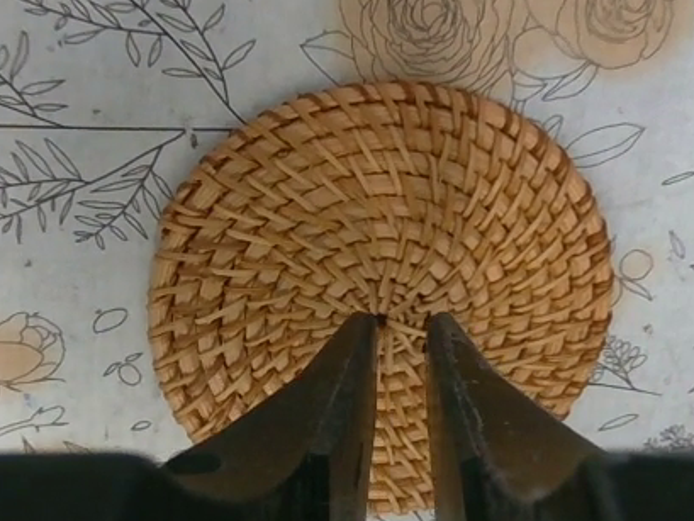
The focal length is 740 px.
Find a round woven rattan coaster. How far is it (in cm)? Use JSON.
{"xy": [394, 204], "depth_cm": 16.0}
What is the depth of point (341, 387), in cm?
10.2
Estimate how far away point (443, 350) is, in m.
0.119
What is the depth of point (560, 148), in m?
0.164
